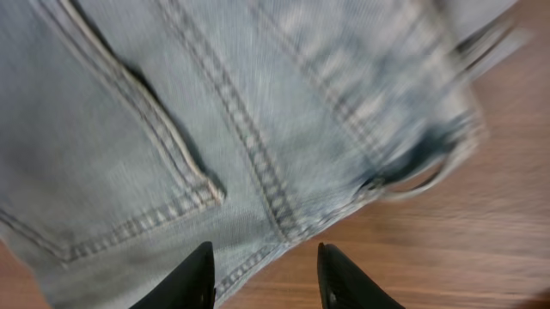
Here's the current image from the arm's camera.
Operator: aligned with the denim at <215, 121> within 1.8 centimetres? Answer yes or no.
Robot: No
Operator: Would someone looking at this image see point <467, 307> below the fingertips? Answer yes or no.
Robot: Yes
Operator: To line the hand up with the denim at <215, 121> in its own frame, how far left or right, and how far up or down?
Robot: 3.3 centimetres to the left, 2.2 centimetres up
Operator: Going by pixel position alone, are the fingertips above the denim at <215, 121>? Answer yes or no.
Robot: No
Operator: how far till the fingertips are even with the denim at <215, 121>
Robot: Roughly 8.0 centimetres
